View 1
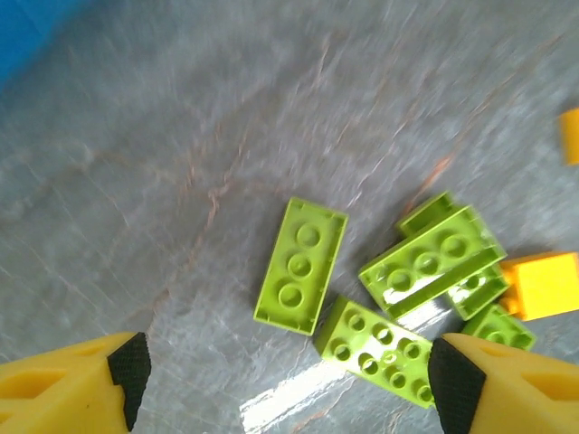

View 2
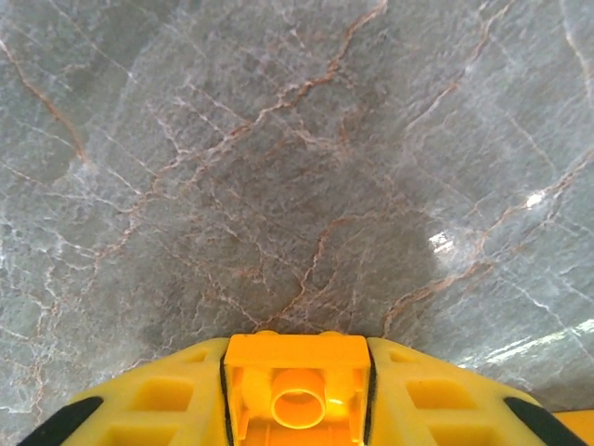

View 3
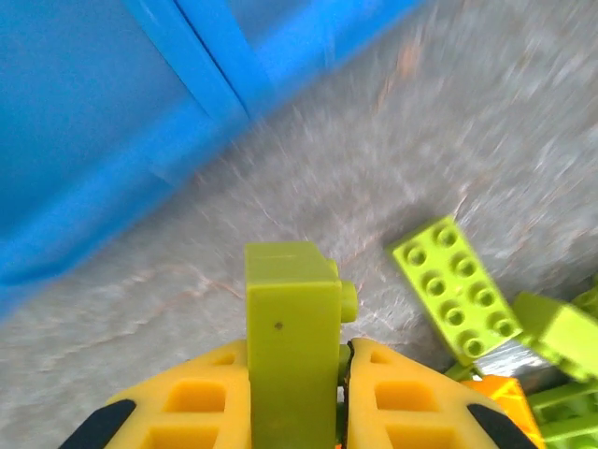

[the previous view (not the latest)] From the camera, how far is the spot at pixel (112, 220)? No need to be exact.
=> Roughly 3 inches.
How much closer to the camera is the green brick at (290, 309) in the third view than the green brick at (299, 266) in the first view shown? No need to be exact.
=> 4 inches.
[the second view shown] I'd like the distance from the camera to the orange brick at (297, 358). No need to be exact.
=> Roughly 3 inches.
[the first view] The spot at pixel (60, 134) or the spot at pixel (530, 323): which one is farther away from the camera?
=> The spot at pixel (530, 323).
